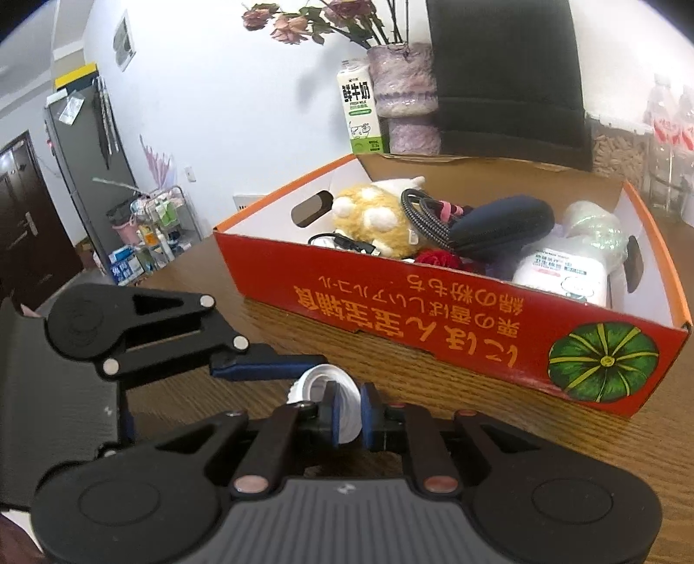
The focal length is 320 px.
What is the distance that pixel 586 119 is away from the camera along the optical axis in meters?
0.313

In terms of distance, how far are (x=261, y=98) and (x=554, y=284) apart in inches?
40.45

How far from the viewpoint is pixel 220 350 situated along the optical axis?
0.144m

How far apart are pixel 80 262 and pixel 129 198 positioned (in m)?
1.669

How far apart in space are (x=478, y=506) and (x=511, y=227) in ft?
0.535

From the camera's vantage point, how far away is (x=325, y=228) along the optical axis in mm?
336

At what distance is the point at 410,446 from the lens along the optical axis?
0.074 metres

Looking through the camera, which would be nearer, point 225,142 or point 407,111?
point 407,111

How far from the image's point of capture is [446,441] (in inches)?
3.35

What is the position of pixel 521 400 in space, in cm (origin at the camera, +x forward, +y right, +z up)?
(15.8, 9.7, -4.8)

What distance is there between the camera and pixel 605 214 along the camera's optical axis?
0.183 meters

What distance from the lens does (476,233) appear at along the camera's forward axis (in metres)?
0.179

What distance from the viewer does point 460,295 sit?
147 millimetres

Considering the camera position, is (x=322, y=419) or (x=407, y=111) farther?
(x=407, y=111)

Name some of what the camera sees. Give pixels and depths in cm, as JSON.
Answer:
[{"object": "yellow plush toy", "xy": [372, 222], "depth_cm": 26.6}, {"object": "box", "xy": [433, 329], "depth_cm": 17.5}, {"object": "dark green pumpkin", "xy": [603, 362], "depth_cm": 11.7}, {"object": "navy pouch", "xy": [502, 225], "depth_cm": 16.8}, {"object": "bench", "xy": [520, 437], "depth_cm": 7.4}]

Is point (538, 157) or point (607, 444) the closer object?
point (607, 444)

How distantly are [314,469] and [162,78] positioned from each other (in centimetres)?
176.8

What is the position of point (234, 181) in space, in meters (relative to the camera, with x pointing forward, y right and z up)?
(1.199, -0.467, 0.547)
